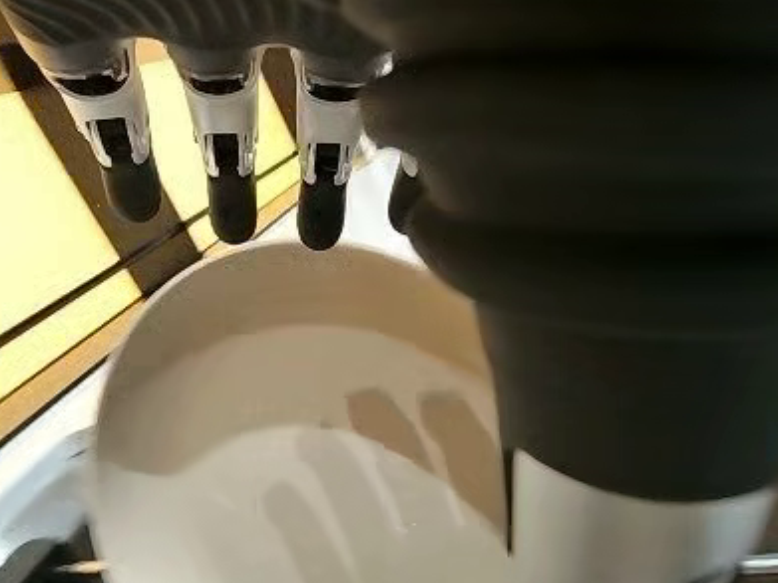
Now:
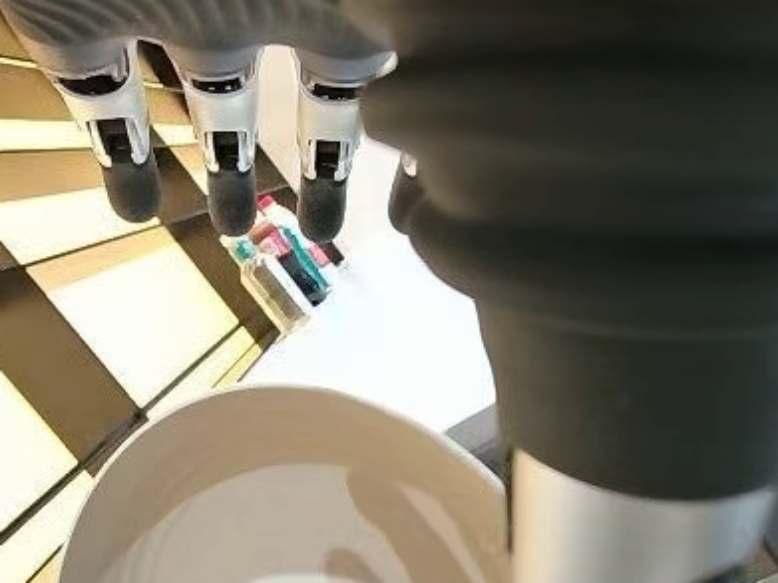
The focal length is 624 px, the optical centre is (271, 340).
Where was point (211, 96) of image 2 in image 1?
on the gripper
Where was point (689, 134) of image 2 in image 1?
on the gripper
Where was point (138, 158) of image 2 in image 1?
on the gripper
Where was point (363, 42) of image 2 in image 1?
on the gripper
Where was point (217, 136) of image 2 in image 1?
on the gripper
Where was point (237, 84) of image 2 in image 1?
on the gripper
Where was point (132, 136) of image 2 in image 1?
on the gripper
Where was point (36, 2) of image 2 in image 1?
on the gripper
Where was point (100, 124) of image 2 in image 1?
on the gripper
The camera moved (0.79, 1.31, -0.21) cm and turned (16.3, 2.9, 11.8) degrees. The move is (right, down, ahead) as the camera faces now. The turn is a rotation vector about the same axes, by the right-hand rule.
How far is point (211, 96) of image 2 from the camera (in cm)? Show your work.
Match in image 1: it moves with the camera, so can't triangulate
Estimated depth ≈ 15.2 cm
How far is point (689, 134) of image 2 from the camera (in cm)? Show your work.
Match in image 1: it moves with the camera, so can't triangulate
Estimated depth ≈ 4.9 cm
